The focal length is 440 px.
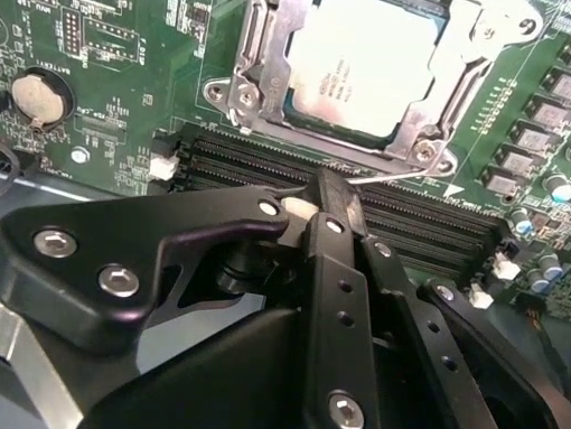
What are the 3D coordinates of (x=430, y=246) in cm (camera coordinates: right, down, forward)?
(6.7, 1.5, 20.3)

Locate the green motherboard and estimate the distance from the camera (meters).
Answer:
(112, 44), 0.165 meters

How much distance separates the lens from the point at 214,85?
16.9 centimetres

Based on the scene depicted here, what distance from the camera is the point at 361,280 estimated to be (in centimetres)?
9.6

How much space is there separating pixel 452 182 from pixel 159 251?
5.46 inches

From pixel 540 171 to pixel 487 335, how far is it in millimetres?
100

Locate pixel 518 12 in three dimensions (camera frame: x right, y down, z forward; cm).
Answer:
(7.5, -6.5, 14.0)

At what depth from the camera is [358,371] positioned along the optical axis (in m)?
0.070

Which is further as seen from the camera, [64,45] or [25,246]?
[64,45]

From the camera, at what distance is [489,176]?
0.173 metres

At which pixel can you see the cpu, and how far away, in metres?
(367, 59), 0.149 metres

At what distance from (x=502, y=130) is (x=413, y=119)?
0.121 feet

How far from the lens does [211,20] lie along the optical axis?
0.156 meters

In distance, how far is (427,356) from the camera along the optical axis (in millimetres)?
83

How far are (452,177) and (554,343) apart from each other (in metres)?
0.103

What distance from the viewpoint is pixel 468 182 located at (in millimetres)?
182

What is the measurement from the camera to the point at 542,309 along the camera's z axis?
0.220 meters

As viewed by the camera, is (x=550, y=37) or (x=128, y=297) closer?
(x=128, y=297)

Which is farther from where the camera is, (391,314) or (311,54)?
(311,54)
